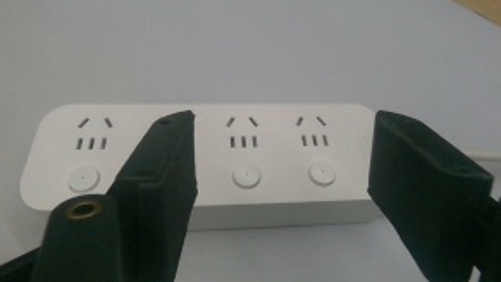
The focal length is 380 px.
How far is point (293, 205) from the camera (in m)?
0.197
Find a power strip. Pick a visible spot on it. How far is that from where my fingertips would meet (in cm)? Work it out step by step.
Where the fingertips would meet: at (271, 136), depth ~ 11.2 cm
Power strip: at (222, 159), depth ~ 20.6 cm
Forward = object depth - fingertip depth = 20.6 - 11.2 = 9.4 cm
Right of the fingertips ~ -1.9 cm
Down from the fingertips ~ 1.8 cm
Straight-line distance = sqrt(forward**2 + right**2 + down**2) = sqrt(9.4**2 + (-1.9)**2 + 1.8**2) = 9.8 cm
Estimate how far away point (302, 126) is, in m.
0.224
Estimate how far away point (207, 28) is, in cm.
32.0
